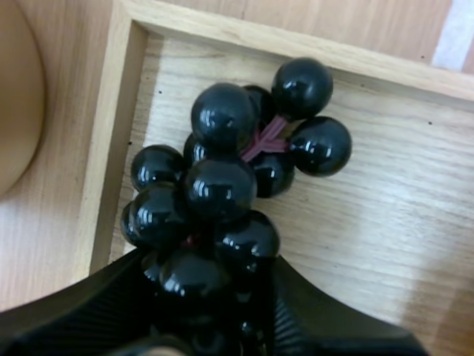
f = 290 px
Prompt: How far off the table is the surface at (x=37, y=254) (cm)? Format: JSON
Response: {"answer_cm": 0.0}

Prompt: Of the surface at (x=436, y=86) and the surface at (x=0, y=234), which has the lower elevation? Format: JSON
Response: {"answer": "surface at (x=0, y=234)"}

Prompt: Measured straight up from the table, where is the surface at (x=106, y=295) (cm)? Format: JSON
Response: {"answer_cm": 6.3}

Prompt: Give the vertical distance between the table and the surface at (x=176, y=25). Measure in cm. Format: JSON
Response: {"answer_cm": 2.3}

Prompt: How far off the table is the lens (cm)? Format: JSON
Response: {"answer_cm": 12.9}

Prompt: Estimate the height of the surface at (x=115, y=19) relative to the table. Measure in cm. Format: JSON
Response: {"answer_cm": 2.4}

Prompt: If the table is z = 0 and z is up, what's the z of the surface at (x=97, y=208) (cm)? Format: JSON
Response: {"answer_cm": 2.4}

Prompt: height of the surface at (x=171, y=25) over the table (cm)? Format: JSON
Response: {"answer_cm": 2.3}

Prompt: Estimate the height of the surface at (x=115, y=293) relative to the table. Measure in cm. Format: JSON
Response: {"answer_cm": 5.8}

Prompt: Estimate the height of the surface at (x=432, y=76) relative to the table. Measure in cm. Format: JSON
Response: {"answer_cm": 2.3}

